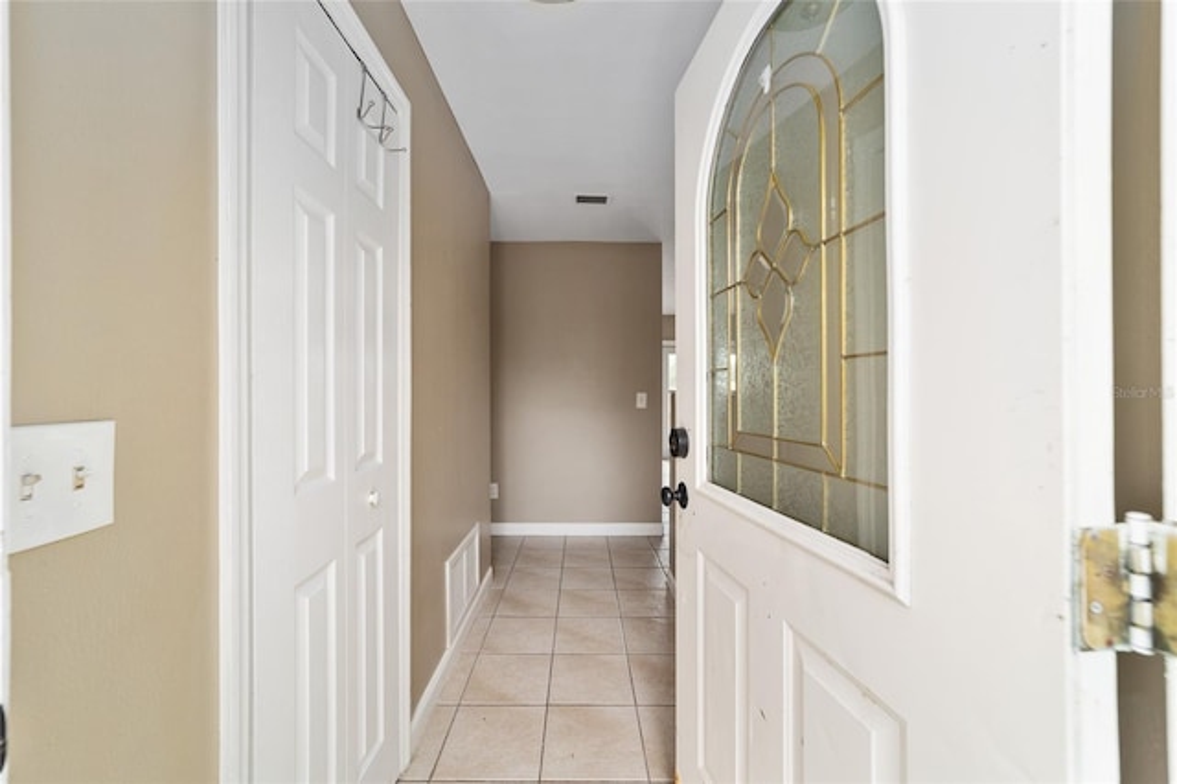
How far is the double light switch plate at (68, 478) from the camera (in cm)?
50.0
